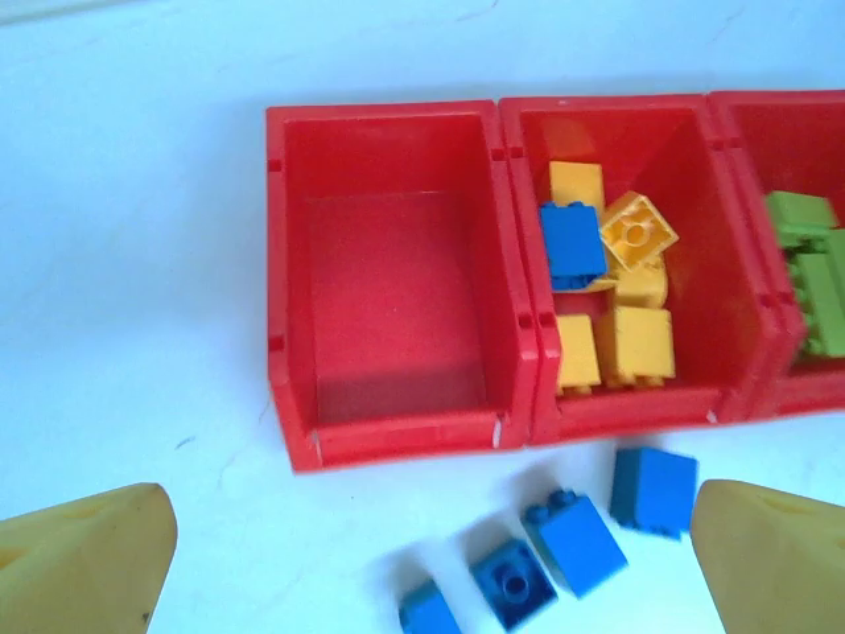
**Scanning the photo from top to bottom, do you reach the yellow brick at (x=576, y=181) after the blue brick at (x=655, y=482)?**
no

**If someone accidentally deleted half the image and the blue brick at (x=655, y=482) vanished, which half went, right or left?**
right

